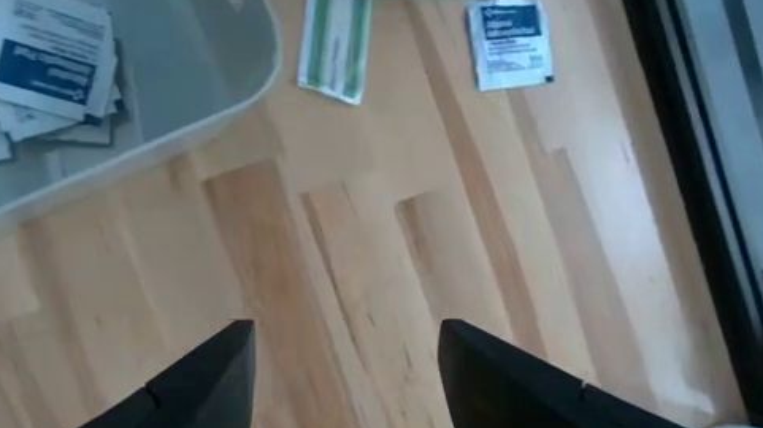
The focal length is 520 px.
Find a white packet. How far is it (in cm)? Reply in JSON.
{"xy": [45, 68], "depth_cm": 22.3}
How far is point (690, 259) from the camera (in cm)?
32.0
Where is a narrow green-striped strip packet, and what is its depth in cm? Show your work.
Location: (337, 13)
Endpoints: (304, 30), (369, 37)
Size in pixels = √((369 − 304)² + (37 − 30)²) = 65 px
True size ≈ 3.5 cm
Distance from the camera = focal length × true size ÷ size in pixels = 520 × 3.5 ÷ 65 = 28.0 cm
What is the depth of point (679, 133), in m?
0.307
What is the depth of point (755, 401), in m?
0.321
